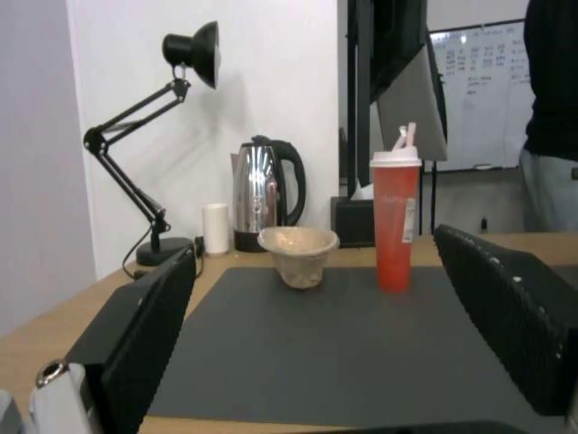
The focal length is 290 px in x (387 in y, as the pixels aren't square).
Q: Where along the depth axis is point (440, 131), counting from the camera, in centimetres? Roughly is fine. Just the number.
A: 172
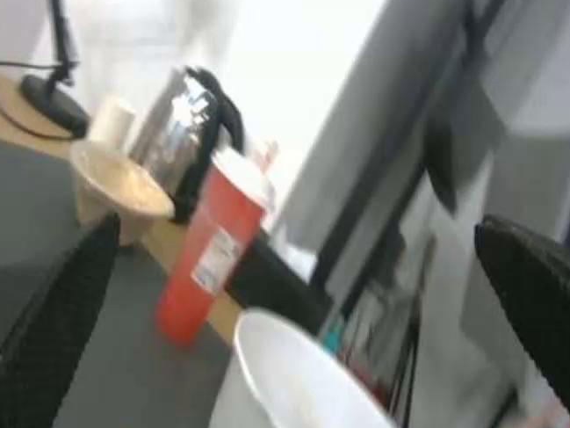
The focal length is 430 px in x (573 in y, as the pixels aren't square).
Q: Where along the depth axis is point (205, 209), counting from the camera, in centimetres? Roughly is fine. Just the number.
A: 51
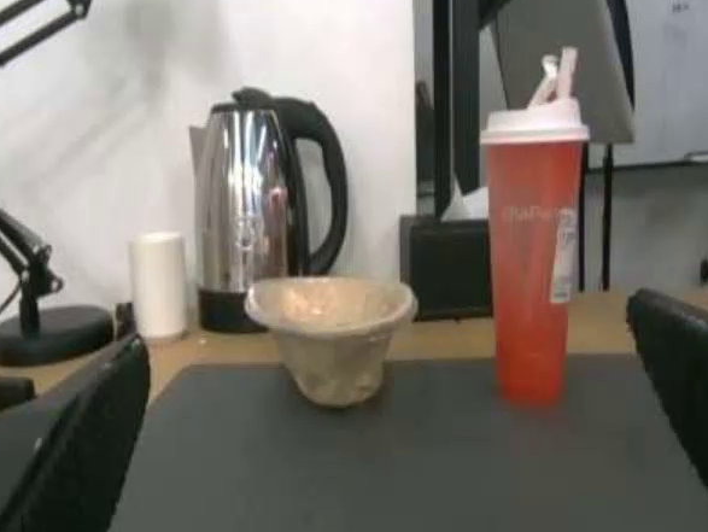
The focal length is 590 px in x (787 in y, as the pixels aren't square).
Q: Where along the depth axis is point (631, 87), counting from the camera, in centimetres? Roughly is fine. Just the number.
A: 180
